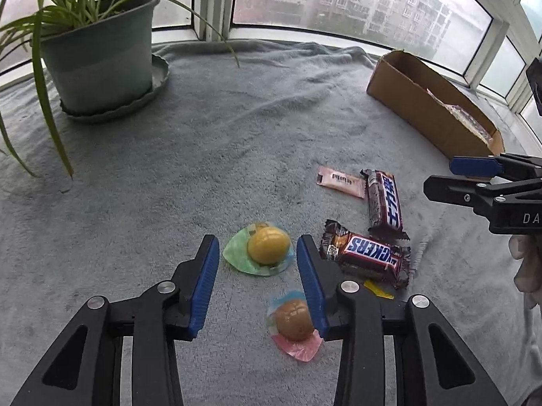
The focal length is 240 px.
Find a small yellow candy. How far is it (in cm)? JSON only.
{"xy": [268, 246], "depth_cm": 15.5}
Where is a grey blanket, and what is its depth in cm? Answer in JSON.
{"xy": [228, 150], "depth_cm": 21.8}
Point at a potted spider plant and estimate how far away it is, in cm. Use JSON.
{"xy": [93, 40], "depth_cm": 14.5}
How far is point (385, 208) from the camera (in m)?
0.18
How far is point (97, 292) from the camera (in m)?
0.13
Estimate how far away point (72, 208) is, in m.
0.16
